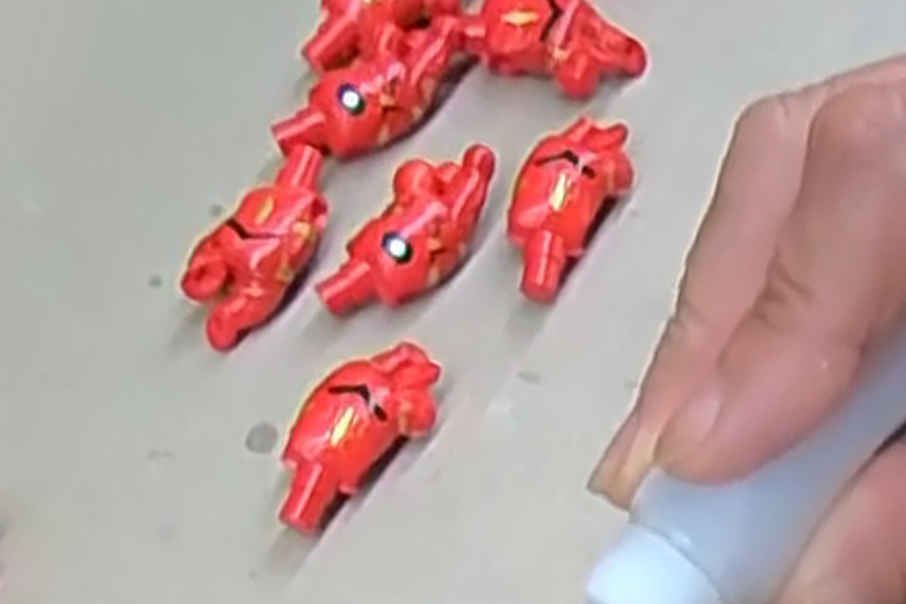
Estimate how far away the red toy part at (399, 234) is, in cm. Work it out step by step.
Edge pixels: (474, 144), (363, 307)
Actual size ≈ 3.8 cm
Size in pixels = √((474 - 363)² + (307 - 144)²) = 197 px
Focal length ≈ 1430 px
Distance from the camera = focal length · actual size / size in pixels = 1430 · 3.8 / 197 = 27.6 cm
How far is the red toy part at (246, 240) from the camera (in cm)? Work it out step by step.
Edge pixels: (182, 295), (322, 155)
Actual size ≈ 3.9 cm
Size in pixels = √((322 - 182)² + (295 - 155)²) = 198 px
Distance from the camera = focal length · actual size / size in pixels = 1430 · 3.9 / 198 = 28.2 cm
